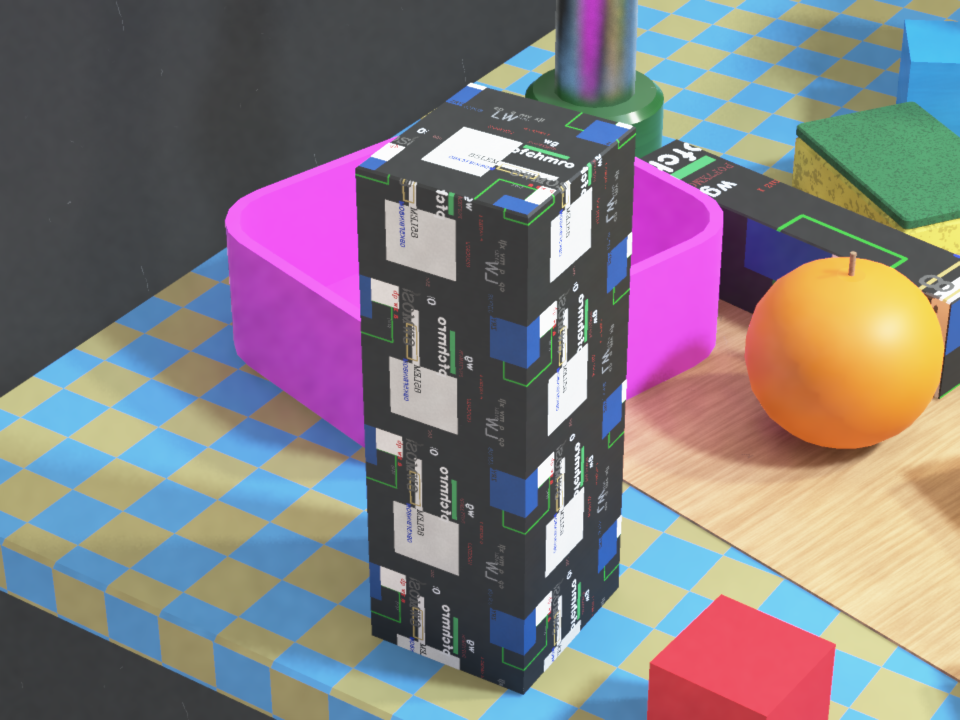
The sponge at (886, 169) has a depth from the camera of 1108 mm.
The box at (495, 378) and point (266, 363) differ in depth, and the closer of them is the box at (495, 378).
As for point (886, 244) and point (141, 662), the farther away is point (141, 662).
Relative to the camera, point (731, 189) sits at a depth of 1064 mm.
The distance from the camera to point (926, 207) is 1077 mm.
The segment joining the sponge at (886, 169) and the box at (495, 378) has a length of 390 mm.
